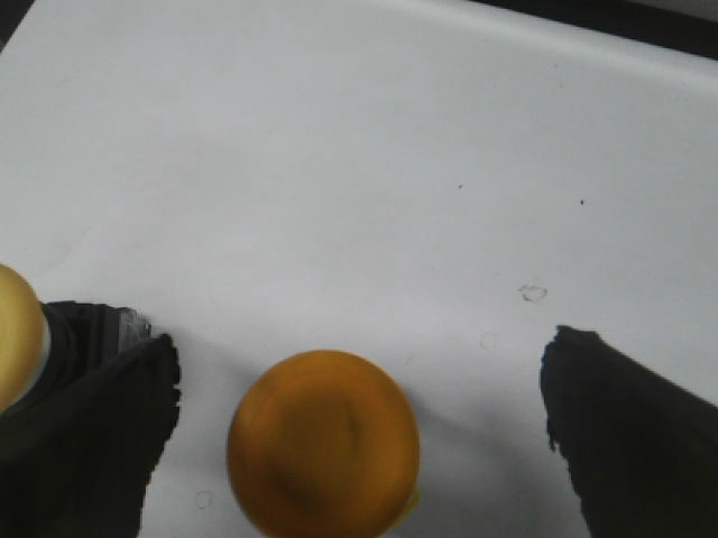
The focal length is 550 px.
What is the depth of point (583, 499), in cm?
9.3
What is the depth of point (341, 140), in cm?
21.6
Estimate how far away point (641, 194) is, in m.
0.205
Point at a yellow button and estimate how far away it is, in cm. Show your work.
Pixel: (322, 445)
Opposite edges: (228, 444), (419, 444)
Size in pixels = 419 − 228 = 191 px
True size ≈ 3.8 cm
Depth = focal length × true size / size in pixels = 550 × 3.8 / 191 = 10.9 cm
